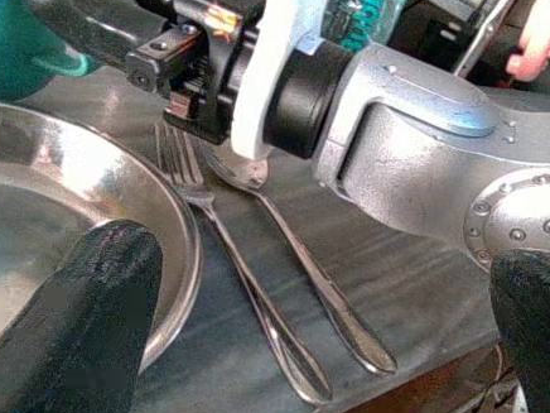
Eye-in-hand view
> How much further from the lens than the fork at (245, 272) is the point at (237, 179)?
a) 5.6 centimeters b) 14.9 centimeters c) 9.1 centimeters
a
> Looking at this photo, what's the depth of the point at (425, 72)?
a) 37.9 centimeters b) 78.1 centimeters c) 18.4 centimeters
c
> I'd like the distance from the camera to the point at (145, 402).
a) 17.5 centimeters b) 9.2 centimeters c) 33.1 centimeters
a
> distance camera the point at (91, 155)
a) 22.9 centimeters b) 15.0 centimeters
a
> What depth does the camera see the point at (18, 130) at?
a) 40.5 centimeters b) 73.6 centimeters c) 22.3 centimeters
c
